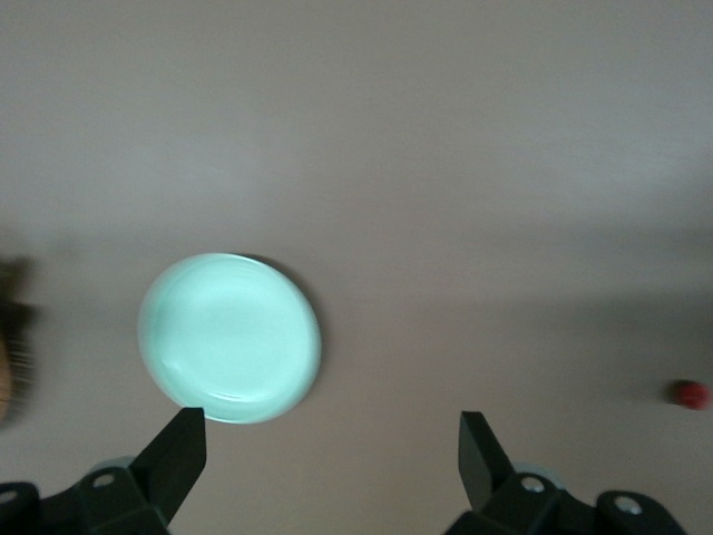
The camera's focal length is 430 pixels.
(1) Tell me the sideways distance I'd have to cover to line up with the pale mint-green plate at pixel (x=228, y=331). No need to be exact. Write numbers in words.
Solution: Left: fourteen centimetres.
(2) Distance the end effector must still advance to come level with the pale mint-green plate? No need to be exact. Write numbers in words.
Solution: Thirty-four centimetres.
